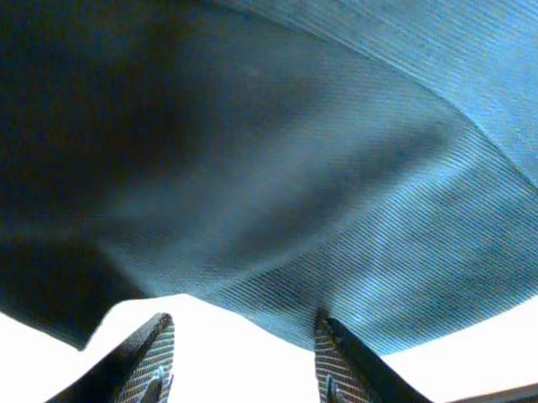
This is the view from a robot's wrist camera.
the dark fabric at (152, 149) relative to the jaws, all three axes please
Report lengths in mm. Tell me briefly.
The move is 20 millimetres to the left, 47 millimetres up and 8 millimetres forward.
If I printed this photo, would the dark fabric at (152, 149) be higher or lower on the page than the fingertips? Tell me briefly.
The dark fabric at (152, 149) is higher in the photo.
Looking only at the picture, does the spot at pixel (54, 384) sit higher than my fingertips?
No.
